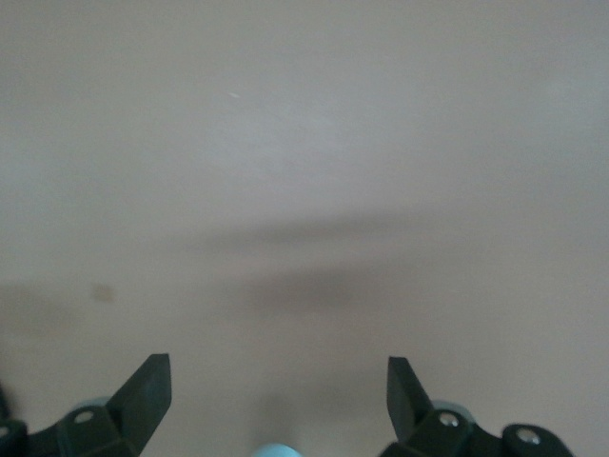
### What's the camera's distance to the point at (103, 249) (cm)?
Looking through the camera, the point at (103, 249) is about 50.0 centimetres away.

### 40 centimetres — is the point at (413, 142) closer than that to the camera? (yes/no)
No.

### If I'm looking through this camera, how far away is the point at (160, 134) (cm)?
The camera is separated from the point at (160, 134) by 48.0 centimetres.

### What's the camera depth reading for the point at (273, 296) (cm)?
The point at (273, 296) has a depth from the camera of 51.5 centimetres.

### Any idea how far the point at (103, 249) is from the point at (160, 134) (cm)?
Between the point at (103, 249) and the point at (160, 134), the distance is 17.6 centimetres.

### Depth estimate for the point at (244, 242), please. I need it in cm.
The point at (244, 242) has a depth from the camera of 50.3 centimetres.

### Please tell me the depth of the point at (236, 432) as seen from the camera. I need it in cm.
The range from the camera to the point at (236, 432) is 54.4 centimetres.

